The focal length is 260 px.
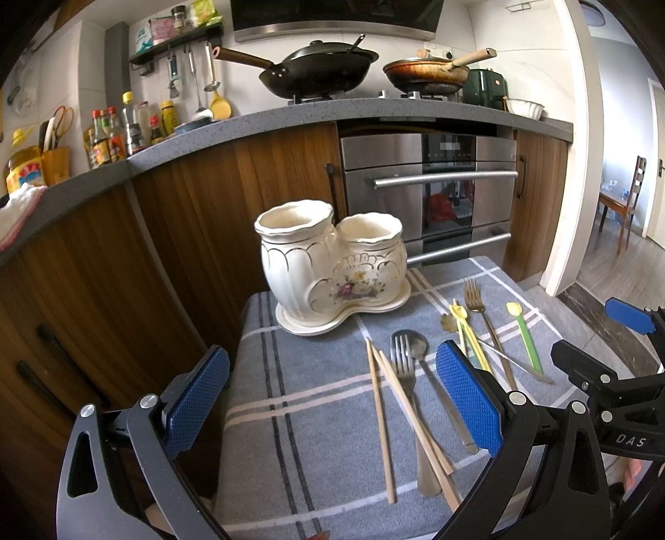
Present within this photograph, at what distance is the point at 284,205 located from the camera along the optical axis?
296mm

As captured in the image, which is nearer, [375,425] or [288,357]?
[375,425]

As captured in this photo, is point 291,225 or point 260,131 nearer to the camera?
point 291,225

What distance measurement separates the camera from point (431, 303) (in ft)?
1.136

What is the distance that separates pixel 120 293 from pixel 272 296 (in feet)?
0.938

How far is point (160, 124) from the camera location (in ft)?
2.230

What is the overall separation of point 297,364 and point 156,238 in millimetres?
453

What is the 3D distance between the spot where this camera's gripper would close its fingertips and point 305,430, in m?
0.147

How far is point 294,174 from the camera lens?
0.504 meters

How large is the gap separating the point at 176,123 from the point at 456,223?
106.8 cm

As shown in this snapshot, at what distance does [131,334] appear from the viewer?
0.342 metres

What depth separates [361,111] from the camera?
0.438 m

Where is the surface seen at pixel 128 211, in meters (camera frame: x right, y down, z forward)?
(-0.428, -0.133, 0.397)

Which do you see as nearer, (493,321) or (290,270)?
(290,270)

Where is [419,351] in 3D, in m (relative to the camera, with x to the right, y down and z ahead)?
(0.102, 0.089, 0.279)

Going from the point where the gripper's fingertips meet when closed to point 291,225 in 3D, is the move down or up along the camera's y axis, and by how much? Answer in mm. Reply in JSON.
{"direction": "up", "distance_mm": 93}

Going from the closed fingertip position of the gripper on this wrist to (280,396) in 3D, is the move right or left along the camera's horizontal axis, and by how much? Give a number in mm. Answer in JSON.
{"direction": "left", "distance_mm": 56}

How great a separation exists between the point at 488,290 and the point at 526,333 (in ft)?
0.331

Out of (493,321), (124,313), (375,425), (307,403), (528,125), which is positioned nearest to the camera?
(375,425)

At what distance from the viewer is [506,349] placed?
0.827 ft

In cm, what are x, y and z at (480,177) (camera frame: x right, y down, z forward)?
(39.5, -25.9, 57.0)

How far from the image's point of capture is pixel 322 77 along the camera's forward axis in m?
0.551

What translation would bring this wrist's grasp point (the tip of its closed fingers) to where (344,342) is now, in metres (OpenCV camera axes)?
(0.015, 0.049, 0.178)

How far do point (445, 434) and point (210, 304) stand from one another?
0.600 m

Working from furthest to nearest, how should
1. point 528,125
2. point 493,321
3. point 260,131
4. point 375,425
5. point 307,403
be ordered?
point 528,125
point 260,131
point 493,321
point 307,403
point 375,425

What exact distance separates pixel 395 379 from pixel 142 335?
1.470 feet

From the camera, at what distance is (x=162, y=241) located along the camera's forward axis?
49.0 centimetres
